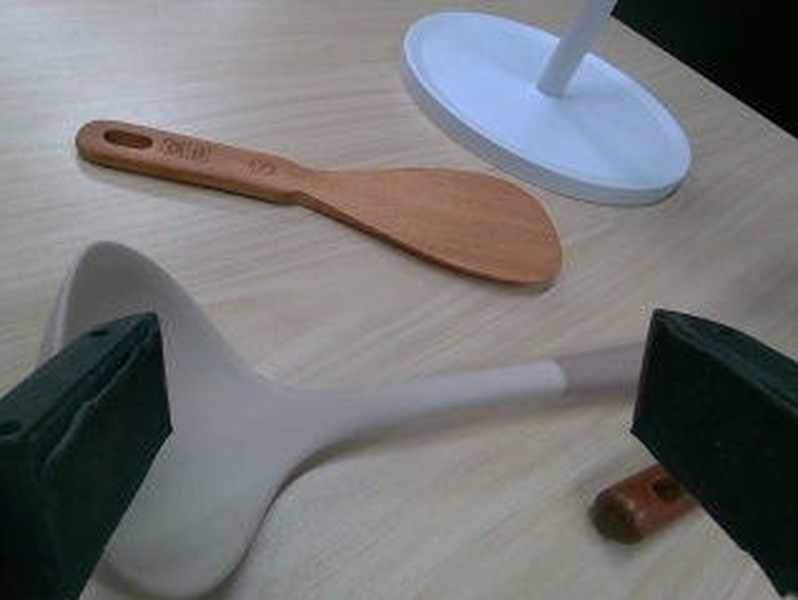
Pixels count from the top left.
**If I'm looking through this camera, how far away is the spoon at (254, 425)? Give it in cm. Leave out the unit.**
16.9

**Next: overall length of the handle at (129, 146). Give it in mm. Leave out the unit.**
96

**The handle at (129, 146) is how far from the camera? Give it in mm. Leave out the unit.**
234

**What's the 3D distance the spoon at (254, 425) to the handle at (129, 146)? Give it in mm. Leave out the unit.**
140

